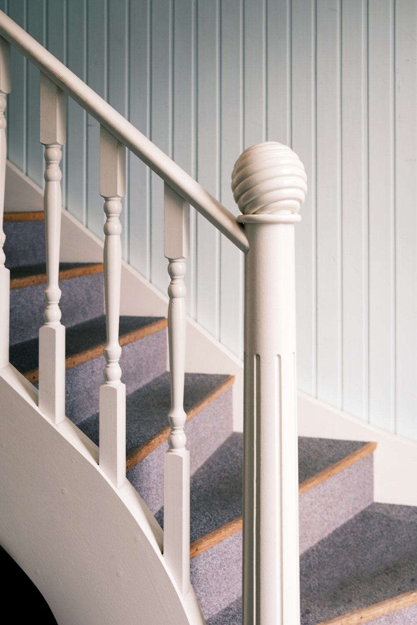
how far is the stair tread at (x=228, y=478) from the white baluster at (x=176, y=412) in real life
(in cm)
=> 45.0 centimetres
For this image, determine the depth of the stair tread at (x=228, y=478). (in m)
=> 1.892 metres
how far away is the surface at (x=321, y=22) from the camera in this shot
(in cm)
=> 217.4 centimetres
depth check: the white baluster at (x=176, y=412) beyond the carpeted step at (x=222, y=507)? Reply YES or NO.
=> NO
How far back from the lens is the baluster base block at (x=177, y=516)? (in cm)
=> 150.5 centimetres
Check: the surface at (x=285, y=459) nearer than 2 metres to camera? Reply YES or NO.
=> YES
